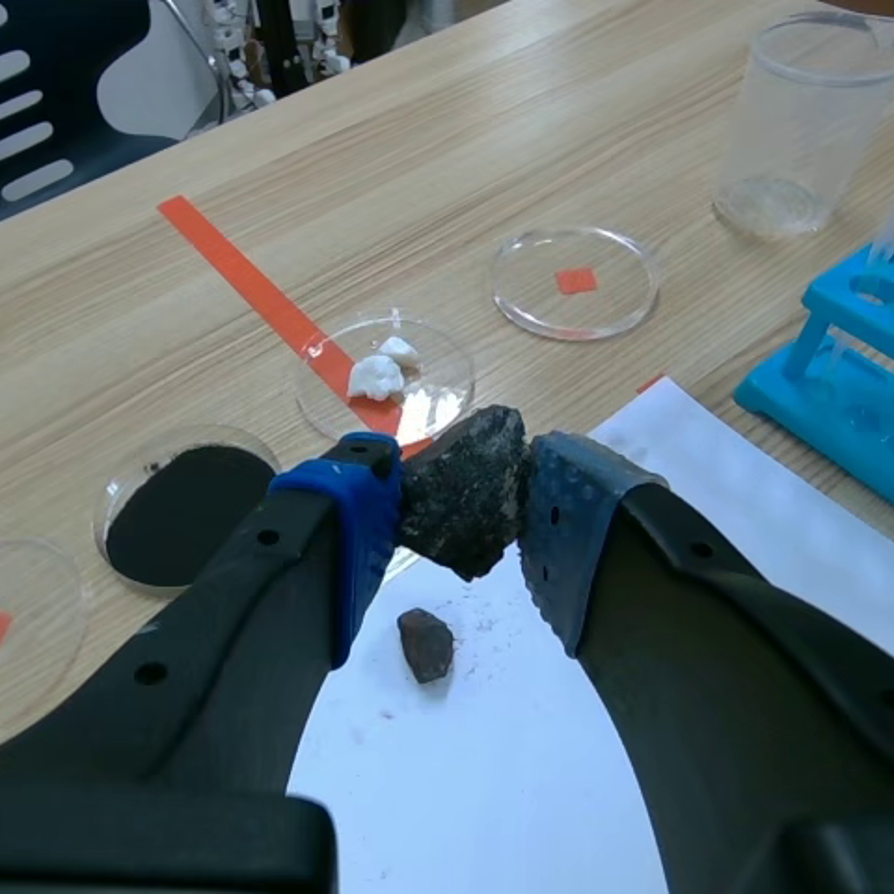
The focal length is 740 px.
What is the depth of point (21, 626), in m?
0.307
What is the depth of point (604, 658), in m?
0.121
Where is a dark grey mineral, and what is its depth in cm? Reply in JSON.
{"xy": [464, 481], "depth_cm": 14.7}
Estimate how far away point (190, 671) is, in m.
0.077
